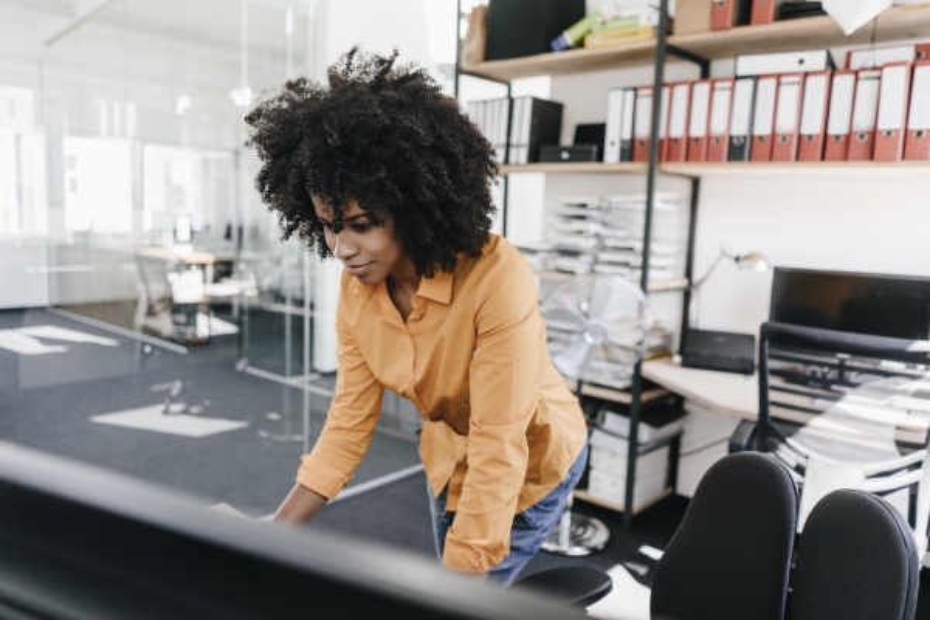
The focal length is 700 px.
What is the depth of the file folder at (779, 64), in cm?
238.5
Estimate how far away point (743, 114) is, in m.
2.445
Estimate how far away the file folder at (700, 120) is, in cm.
254.1
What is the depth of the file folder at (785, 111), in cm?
234.8
